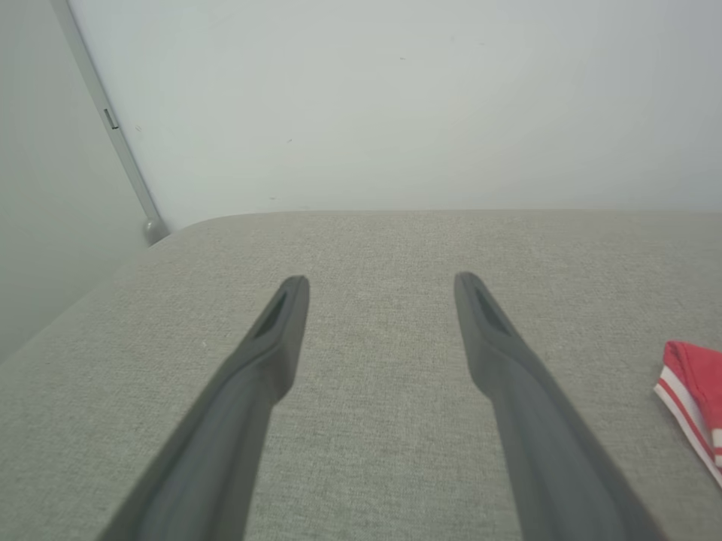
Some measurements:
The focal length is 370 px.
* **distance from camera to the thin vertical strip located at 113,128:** 29 inches
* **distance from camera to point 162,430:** 9 inches
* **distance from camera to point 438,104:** 22 inches
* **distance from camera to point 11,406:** 11 inches
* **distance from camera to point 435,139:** 23 inches
